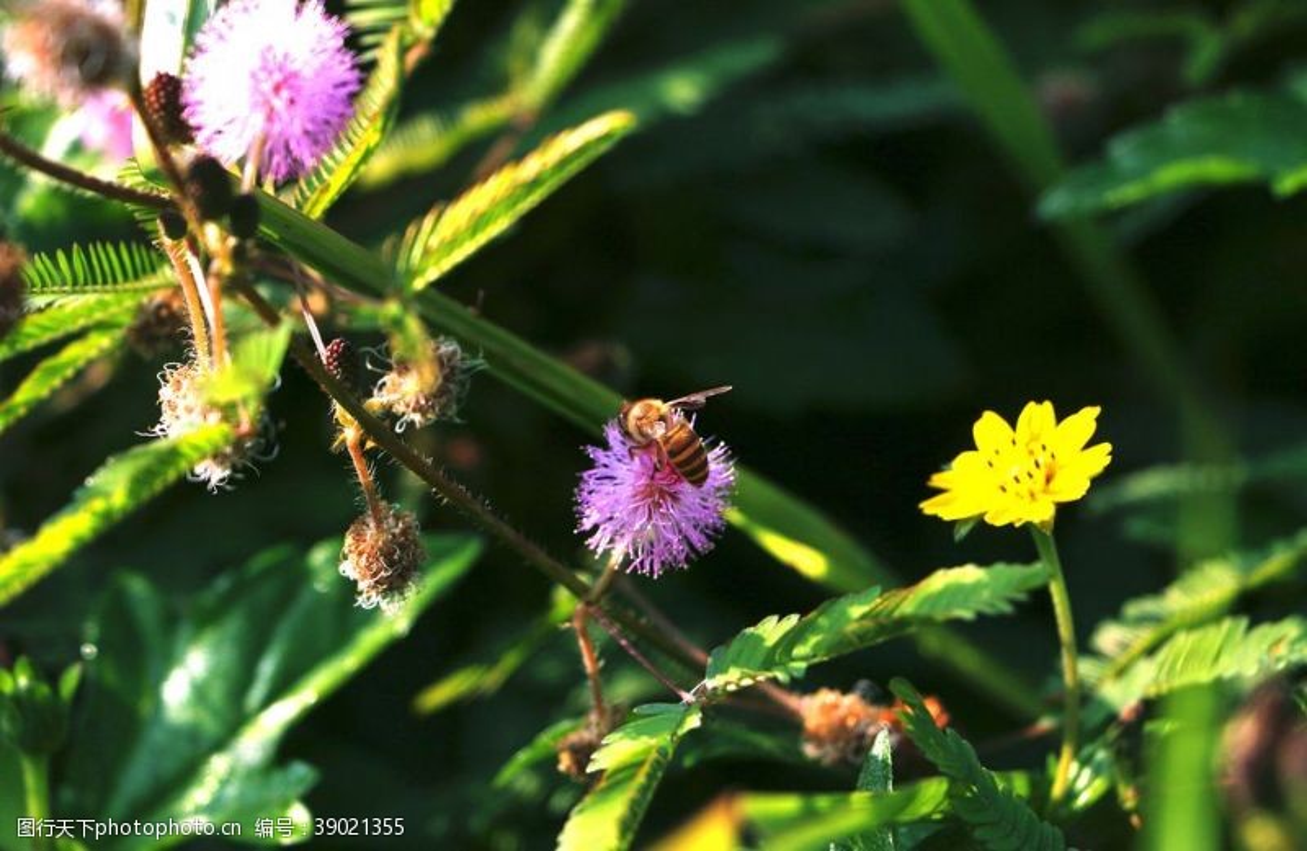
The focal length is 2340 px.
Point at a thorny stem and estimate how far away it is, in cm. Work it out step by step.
Pixel: (450, 485)
Edges: (234, 283), (691, 665)
Span in pixels = sqrt((691 - 234)**2 + (665 - 283)**2) = 596 px
Physical span ~ 6.7 cm
Depth = focal length * physical span / span in pixels = 2340 * 6.7 / 596 = 26.3 cm
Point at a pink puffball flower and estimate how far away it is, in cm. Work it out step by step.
Pixel: (651, 505)
Edges: (577, 490), (724, 518)
Span in pixels = sqrt((724 - 577)**2 + (518 - 490)**2) = 150 px
Physical span ~ 1.7 cm
Depth = focal length * physical span / span in pixels = 2340 * 1.7 / 150 = 26.5 cm
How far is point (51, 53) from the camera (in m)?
0.235
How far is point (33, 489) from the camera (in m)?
0.381
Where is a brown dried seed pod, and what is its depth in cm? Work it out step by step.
Pixel: (383, 557)
Edges: (381, 610), (389, 507)
Span in pixels = sqrt((389 - 381)**2 + (610 - 507)**2) = 103 px
Physical span ~ 1.2 cm
Depth = focal length * physical span / span in pixels = 2340 * 1.2 / 103 = 27.3 cm
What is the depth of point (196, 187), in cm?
24.6
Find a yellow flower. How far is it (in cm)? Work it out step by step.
Pixel: (1020, 467)
Edges: (922, 507), (1106, 443)
Span in pixels = sqrt((1106 - 922)**2 + (507 - 443)**2) = 195 px
Physical span ~ 2.3 cm
Depth = focal length * physical span / span in pixels = 2340 * 2.3 / 195 = 27.6 cm
